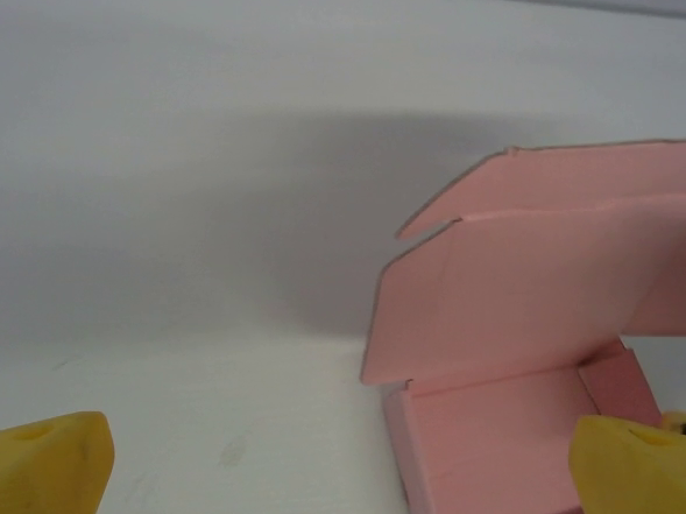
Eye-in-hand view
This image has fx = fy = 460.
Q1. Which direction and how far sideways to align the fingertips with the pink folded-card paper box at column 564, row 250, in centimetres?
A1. Right 9.6 centimetres

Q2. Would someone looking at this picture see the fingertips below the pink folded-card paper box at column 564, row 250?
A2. Yes

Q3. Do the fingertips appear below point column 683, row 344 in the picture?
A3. Yes

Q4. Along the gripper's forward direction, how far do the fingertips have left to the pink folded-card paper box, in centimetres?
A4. Approx. 11.1 centimetres

